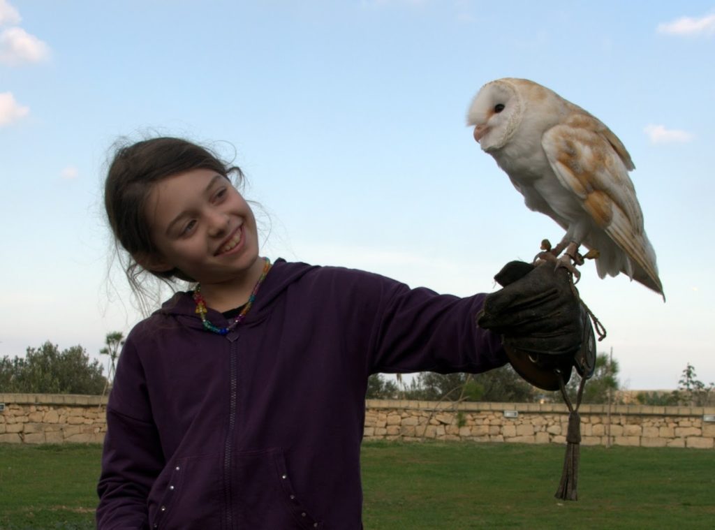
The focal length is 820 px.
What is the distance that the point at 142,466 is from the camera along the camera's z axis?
193 cm

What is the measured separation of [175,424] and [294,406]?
29 cm

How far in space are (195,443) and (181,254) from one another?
42cm

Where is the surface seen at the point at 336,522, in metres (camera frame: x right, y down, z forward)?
(-0.04, 0.53, 1.70)

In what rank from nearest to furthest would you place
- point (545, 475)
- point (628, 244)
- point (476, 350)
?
point (476, 350) < point (628, 244) < point (545, 475)

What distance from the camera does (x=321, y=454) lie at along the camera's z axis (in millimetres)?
1725

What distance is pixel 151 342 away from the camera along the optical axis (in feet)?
6.28

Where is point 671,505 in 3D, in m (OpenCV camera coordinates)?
(3.50, 2.68, 9.18)

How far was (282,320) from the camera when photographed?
6.07 feet

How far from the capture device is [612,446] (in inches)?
619

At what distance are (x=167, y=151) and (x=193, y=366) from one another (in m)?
0.50

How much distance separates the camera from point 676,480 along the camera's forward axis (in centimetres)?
1113

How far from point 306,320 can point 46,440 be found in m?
13.4

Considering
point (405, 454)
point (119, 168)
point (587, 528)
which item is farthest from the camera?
point (405, 454)

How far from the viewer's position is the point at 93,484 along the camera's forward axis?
9484mm

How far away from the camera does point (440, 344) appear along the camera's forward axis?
5.56ft

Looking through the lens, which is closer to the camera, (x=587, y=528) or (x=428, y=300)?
(x=428, y=300)

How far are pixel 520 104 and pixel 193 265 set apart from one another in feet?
3.26

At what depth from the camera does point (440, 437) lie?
52.5 ft

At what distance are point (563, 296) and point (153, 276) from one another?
105 cm

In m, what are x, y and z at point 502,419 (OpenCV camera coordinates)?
(2.84, 3.03, 16.12)

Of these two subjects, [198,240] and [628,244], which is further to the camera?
[628,244]

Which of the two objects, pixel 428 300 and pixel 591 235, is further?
pixel 591 235
